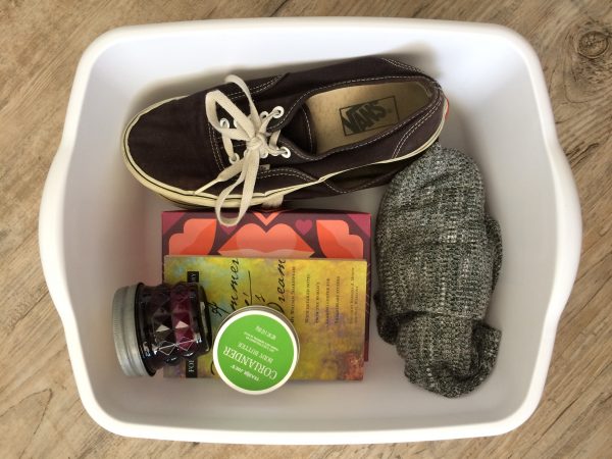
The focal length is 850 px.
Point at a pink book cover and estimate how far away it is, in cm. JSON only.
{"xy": [273, 238], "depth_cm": 73.9}
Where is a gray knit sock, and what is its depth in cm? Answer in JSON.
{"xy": [439, 272], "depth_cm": 71.5}
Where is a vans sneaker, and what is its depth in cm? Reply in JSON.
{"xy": [285, 134], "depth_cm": 73.8}
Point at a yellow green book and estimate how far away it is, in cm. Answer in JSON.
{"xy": [292, 296], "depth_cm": 72.4}
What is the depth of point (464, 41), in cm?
70.2
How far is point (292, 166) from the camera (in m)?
0.717
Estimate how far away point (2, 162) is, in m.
0.816
